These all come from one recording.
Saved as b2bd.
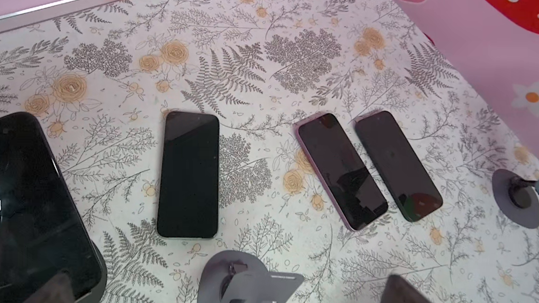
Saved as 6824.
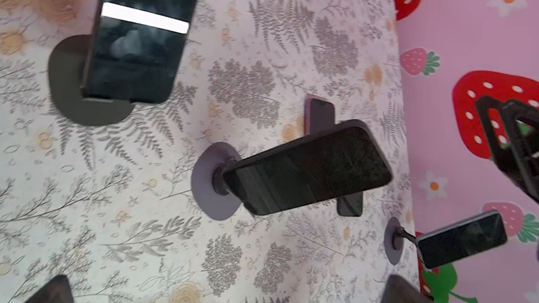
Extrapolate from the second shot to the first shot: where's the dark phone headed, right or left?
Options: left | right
left
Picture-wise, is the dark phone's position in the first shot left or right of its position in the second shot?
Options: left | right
left
